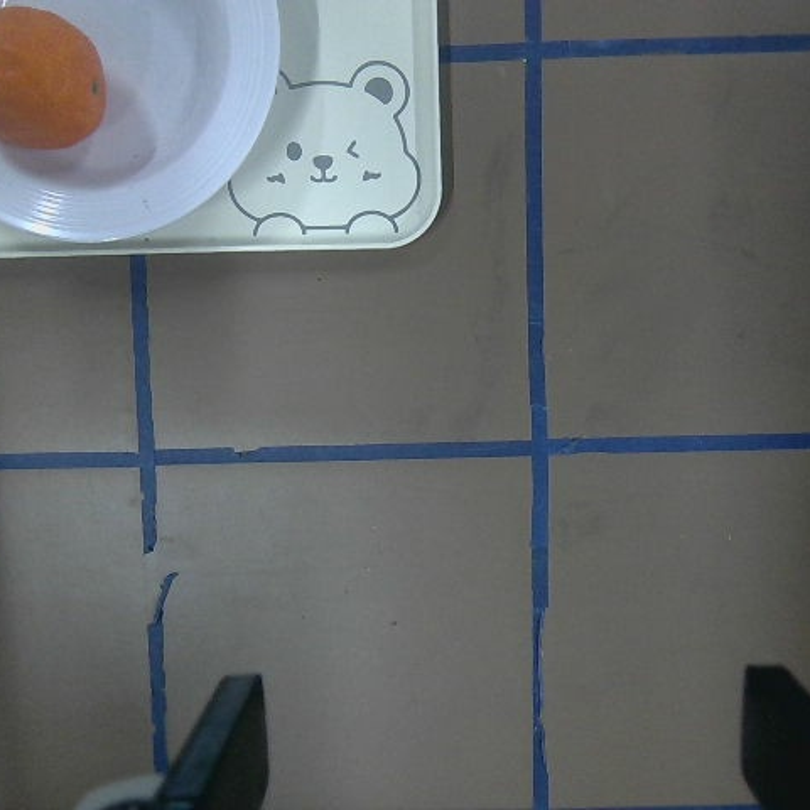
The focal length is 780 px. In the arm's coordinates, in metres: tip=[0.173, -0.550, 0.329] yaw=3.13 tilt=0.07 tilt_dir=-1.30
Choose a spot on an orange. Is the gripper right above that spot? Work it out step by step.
Orange: at (26, 68)
Where the gripper would land: (473, 484)
Error right in the image ≈ -0.230 m
Error up in the image ≈ 0.232 m
Image right, in the arm's axes = (cos(yaw), sin(yaw)) = (cos(3.13), sin(3.13)) = (-1.000, 0.012)
Image up, in the arm's axes = (-sin(yaw), cos(yaw)) = (-0.012, -1.000)
Move = error right · image right + error up · image up = -0.230 · (-1.000, 0.012) + 0.232 · (-0.012, -1.000) = (0.227, -0.235) m
Goal = tip + move = (0.173, -0.550) + (0.227, -0.235) = (0.400, -0.785) m
Distance to move = √(0.227² + (-0.235)²) = 0.327 m
Lined up (within 0.02 m)? 0.327 ≥ 0.02, so no
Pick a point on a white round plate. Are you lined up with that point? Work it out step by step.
White round plate: at (191, 66)
Where the gripper would land: (473, 484)
Error right in the image ≈ -0.163 m
Error up in the image ≈ 0.255 m
Image right, in the arm's axes = (cos(yaw), sin(yaw)) = (cos(3.13), sin(3.13)) = (-1.000, 0.012)
Image up, in the arm's axes = (-sin(yaw), cos(yaw)) = (-0.012, -1.000)
Move = error right · image right + error up · image up = -0.163 · (-1.000, 0.012) + 0.255 · (-0.012, -1.000) = (0.160, -0.257) m
Goal = tip + move = (0.173, -0.550) + (0.160, -0.257) = (0.333, -0.807) m
Distance to move = √(0.160² + (-0.257)²) = 0.303 m
Lined up (within 0.02 m)? 0.303 ≥ 0.02, so no
